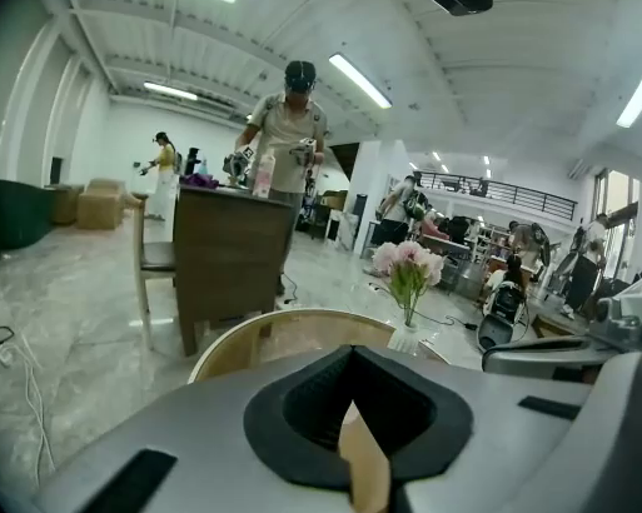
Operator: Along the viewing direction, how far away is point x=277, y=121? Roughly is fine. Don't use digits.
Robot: One thousand fifty-two millimetres.
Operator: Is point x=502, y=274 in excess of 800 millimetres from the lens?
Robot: Yes.
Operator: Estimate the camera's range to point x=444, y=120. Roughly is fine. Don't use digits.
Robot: Two thousand three hundred seventy-nine millimetres.
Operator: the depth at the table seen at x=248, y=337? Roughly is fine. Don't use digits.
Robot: Four hundred fifty-eight millimetres.
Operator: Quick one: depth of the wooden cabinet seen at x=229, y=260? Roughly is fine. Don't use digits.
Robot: Seven hundred sixty-eight millimetres.
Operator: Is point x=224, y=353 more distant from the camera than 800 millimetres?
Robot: No.
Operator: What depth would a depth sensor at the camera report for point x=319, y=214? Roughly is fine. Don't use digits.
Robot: Four thousand four hundred eighty-three millimetres.
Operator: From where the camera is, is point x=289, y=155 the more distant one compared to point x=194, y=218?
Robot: Yes.
